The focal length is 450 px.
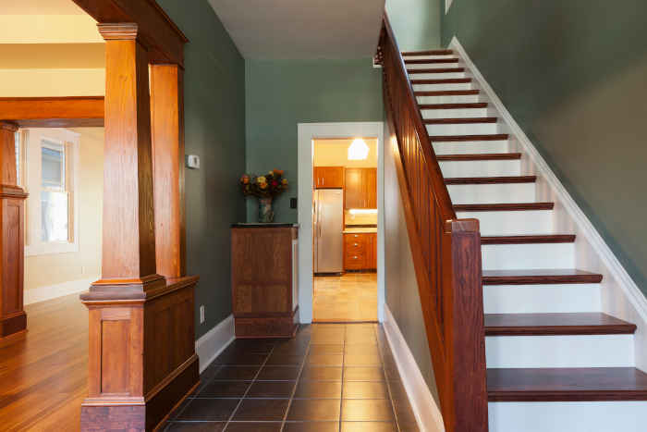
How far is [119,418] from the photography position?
223cm

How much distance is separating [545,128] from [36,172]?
6.67 m

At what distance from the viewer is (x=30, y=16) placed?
3.54m

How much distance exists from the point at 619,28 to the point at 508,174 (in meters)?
1.30

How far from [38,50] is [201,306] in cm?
267

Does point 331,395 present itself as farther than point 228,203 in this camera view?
No

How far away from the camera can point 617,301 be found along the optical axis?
2.11 m

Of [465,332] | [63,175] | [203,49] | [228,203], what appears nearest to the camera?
[465,332]

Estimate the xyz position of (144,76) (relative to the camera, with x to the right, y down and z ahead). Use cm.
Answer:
(-98, -76, 244)

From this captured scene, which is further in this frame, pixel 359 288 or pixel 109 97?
pixel 359 288

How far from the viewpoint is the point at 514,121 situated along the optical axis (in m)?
3.51

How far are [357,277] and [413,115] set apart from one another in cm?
664

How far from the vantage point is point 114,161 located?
232cm

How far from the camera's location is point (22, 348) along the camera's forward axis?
13.0 feet

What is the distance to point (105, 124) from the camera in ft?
7.67

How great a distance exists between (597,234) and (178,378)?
2.50m

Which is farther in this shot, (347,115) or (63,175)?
(63,175)

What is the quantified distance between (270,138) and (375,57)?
142 centimetres

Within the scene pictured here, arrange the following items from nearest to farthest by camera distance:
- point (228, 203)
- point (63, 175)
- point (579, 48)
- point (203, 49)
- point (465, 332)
point (465, 332)
point (579, 48)
point (203, 49)
point (228, 203)
point (63, 175)

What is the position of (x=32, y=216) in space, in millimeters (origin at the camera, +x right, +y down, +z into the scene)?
(-4197, 13, 6438)

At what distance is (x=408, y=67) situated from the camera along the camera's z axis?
5125 millimetres

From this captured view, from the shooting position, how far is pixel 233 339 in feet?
13.9

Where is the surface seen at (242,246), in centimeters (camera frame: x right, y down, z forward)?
(-78, 29, 429)
